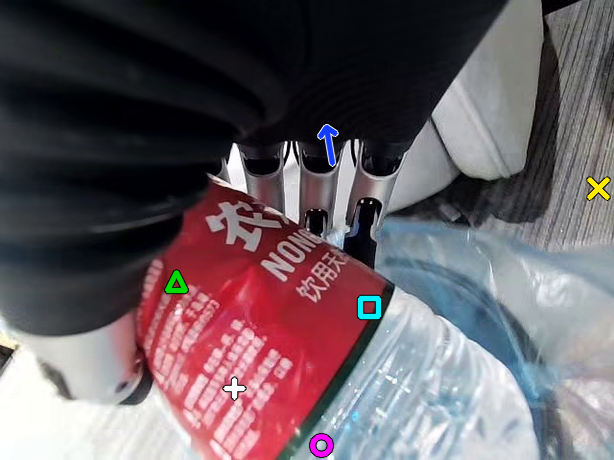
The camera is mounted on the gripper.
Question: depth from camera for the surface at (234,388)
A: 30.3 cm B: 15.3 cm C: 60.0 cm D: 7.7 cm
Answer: D: 7.7 cm

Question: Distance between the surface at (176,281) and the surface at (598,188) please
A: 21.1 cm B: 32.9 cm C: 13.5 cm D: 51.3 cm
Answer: D: 51.3 cm

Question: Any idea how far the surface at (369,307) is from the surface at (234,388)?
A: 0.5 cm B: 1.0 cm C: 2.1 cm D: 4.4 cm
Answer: D: 4.4 cm

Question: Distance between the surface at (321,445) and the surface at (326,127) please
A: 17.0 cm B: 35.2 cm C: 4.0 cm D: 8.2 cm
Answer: D: 8.2 cm

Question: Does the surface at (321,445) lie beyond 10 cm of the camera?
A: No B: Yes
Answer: A: No

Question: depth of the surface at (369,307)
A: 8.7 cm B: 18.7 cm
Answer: A: 8.7 cm

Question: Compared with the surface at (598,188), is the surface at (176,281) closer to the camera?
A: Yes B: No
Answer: A: Yes

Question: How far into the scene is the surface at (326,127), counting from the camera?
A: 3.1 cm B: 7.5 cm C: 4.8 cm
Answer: B: 7.5 cm

